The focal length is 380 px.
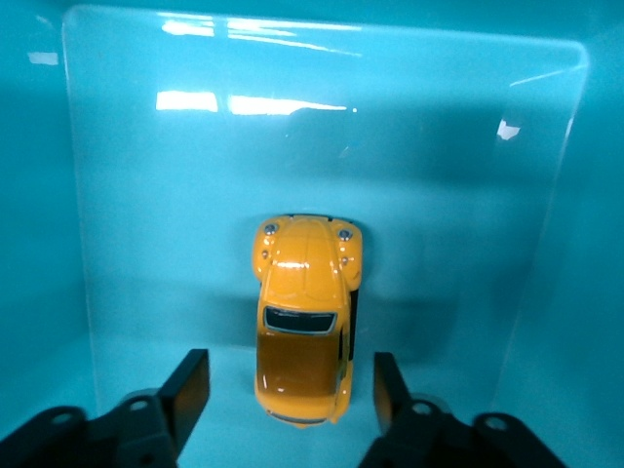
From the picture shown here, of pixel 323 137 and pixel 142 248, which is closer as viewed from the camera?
pixel 323 137

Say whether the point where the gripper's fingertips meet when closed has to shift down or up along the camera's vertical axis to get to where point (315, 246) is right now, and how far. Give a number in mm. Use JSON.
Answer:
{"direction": "up", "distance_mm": 59}

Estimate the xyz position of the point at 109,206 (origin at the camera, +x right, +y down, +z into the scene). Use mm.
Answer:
(-101, -16, 185)

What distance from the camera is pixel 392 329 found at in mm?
190

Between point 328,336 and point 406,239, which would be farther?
point 406,239

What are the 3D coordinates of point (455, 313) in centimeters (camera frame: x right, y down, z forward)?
(6.8, 3.7, 18.3)

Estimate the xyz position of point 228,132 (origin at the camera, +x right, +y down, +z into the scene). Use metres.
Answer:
(-0.039, -0.048, 0.170)

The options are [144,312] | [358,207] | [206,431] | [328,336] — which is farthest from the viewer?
[206,431]

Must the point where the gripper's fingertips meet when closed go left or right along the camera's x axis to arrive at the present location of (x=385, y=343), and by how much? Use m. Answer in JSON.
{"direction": "right", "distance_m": 0.046}

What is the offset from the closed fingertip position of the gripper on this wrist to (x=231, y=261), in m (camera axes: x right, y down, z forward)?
(-0.031, -0.050, 0.025)

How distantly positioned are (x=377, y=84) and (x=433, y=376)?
0.145m

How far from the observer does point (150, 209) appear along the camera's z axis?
0.184 m

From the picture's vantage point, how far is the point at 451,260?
0.176 meters

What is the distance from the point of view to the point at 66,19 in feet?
0.530

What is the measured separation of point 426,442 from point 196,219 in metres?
0.138

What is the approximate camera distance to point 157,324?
20.3cm

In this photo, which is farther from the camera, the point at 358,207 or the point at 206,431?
the point at 206,431

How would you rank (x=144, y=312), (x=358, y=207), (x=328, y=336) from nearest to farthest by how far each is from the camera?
(x=328, y=336)
(x=358, y=207)
(x=144, y=312)

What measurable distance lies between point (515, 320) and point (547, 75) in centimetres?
10.9

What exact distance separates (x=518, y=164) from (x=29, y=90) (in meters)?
0.206

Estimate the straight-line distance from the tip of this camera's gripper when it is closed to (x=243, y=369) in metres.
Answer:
0.052

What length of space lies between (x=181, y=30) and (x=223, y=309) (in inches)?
5.17

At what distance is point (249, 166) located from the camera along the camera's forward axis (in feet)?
0.571

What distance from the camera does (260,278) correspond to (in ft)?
0.542

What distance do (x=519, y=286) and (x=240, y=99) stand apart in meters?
0.153

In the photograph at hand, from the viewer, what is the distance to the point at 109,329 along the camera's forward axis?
20.5cm

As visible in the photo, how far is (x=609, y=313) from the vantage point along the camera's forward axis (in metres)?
0.128
